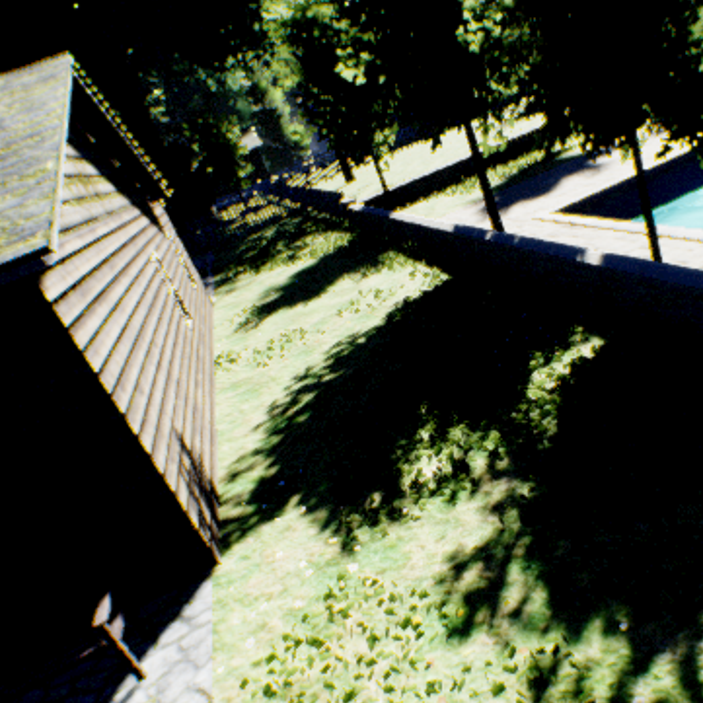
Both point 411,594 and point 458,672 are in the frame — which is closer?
point 458,672

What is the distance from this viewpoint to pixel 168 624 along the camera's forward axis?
6.15 metres

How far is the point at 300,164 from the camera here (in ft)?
255

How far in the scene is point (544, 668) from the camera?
3.87 meters

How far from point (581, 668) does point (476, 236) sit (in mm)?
9396

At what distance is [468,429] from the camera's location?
704cm

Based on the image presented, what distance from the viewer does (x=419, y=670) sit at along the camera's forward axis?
14.2ft

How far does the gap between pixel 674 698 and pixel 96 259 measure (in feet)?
25.0

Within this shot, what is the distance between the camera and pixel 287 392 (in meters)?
10.7

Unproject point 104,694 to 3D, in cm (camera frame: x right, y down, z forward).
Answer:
(-211, 300, 562)

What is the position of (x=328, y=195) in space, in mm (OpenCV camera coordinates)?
(-816, -6691, 28005)

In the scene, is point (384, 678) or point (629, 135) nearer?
point (384, 678)

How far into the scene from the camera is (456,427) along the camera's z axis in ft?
23.5

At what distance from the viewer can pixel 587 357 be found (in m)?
7.34

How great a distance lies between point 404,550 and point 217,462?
422cm

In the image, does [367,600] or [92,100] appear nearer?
[367,600]

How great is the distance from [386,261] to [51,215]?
12.3 m

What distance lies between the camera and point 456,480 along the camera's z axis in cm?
628

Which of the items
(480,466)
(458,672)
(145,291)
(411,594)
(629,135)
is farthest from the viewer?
(145,291)

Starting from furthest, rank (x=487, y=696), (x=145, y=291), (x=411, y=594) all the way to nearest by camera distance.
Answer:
(x=145, y=291)
(x=411, y=594)
(x=487, y=696)

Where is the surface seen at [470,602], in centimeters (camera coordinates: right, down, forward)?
(94, 197, 469)

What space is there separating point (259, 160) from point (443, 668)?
71.6m

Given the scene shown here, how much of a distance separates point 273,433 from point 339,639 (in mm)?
4653
